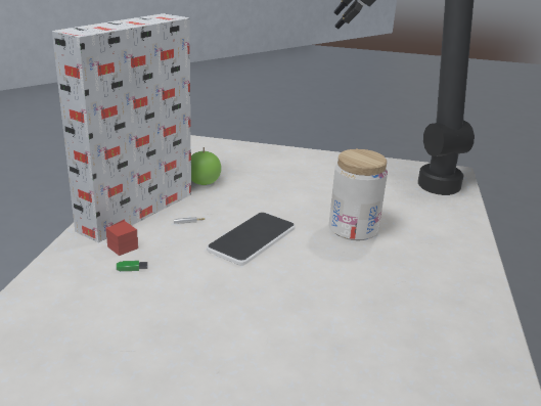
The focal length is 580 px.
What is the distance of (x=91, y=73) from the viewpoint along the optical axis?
779mm

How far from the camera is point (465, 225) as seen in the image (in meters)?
0.996

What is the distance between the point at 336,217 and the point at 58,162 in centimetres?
203.4

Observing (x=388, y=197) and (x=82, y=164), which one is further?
(x=388, y=197)

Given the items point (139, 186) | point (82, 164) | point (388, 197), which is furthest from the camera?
point (388, 197)

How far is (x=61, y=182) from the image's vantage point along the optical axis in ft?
8.047

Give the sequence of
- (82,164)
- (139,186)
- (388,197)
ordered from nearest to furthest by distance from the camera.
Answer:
(82,164), (139,186), (388,197)

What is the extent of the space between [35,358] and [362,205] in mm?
503

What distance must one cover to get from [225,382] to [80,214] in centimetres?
38.8

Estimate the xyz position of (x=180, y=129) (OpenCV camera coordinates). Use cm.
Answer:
(-15.0, -12.3, 96.9)

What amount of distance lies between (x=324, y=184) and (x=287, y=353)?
48.7 centimetres

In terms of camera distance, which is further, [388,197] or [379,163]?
[388,197]

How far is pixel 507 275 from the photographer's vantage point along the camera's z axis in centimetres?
198.2

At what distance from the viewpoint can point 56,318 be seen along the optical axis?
720 mm

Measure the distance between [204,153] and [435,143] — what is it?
42.3 cm

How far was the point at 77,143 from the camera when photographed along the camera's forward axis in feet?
2.710

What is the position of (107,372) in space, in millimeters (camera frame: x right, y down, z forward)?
(-179, 187, 642)

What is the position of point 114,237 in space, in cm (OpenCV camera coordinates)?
(-22.9, 5.1, 84.9)

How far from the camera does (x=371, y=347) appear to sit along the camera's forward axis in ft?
2.308

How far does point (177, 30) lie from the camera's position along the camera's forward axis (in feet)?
2.935

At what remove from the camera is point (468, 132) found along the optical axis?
106.8 cm

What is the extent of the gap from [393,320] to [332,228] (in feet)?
0.738
